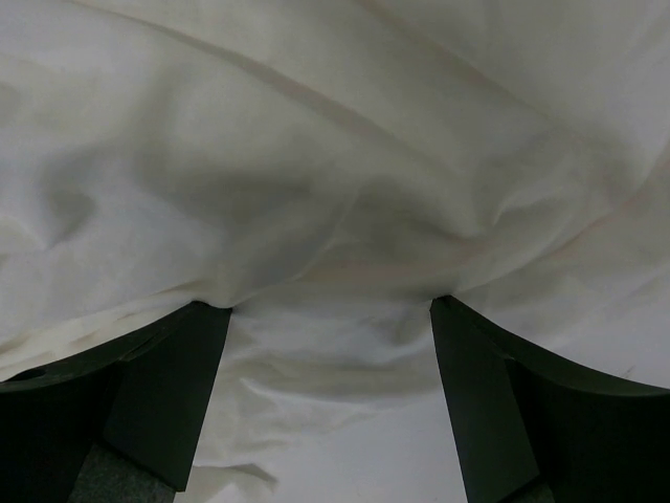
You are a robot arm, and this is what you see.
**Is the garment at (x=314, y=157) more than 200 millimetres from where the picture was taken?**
No

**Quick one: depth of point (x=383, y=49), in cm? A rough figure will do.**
11 centimetres

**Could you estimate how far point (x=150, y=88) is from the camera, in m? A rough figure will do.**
0.11 metres

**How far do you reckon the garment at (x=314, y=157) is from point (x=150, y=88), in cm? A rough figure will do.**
5 centimetres

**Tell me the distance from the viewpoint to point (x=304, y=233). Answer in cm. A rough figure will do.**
14 centimetres

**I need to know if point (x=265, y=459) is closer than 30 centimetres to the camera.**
Yes

